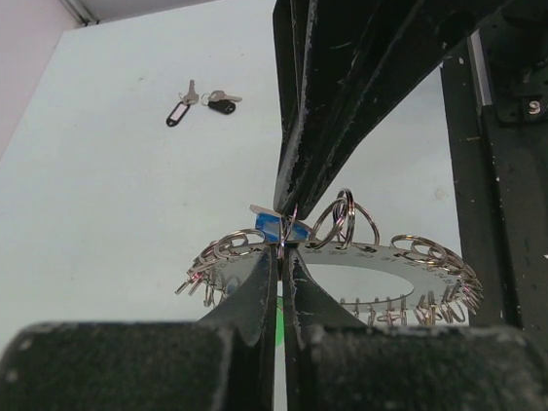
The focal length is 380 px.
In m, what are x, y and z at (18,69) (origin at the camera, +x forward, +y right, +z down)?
(0.693, -0.459, -0.244)

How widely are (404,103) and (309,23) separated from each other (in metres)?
0.42

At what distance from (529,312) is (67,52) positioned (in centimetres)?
85.9

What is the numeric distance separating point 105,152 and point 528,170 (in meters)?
0.56

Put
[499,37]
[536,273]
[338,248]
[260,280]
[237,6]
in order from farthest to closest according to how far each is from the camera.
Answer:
[237,6]
[499,37]
[536,273]
[338,248]
[260,280]

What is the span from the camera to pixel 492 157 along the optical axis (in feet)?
1.32

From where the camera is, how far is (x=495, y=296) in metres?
0.34

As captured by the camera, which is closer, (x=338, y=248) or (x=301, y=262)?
(x=301, y=262)

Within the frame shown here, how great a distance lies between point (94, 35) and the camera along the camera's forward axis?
29.81 inches

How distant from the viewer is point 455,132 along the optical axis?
44.0 cm

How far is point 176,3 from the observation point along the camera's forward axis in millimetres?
797

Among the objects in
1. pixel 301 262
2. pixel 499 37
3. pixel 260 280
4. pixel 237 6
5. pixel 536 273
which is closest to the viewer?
pixel 260 280

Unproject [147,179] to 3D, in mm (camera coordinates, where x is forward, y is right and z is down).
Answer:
(536, -176, -36)

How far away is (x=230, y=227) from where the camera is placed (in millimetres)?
459

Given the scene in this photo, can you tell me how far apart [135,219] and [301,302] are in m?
0.46

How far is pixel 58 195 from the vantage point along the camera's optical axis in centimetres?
57.3

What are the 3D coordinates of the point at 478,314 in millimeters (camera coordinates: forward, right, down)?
(341, 188, 100)

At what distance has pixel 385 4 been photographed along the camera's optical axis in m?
0.08

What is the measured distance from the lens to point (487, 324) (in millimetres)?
336

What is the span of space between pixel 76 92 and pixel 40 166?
157 millimetres

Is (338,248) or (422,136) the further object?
(422,136)

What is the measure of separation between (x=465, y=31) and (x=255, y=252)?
112 mm

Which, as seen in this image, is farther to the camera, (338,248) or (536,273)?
(536,273)
